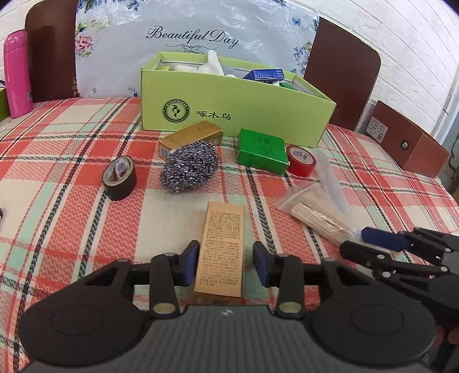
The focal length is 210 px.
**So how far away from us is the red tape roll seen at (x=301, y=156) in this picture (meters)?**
0.269 meters.

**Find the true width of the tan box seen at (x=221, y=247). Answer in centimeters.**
2.9 centimeters.

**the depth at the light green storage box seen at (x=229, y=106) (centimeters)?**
26.0 centimeters.

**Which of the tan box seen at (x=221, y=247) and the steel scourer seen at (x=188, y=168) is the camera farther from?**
The steel scourer.

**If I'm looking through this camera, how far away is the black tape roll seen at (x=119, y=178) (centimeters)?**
18.0 centimeters.

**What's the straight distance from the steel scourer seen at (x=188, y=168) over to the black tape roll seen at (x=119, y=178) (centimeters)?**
6.7 centimeters.

